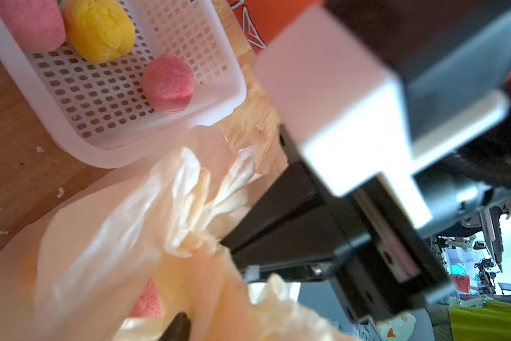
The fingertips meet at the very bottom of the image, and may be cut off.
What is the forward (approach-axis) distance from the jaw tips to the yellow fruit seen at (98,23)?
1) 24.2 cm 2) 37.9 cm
1
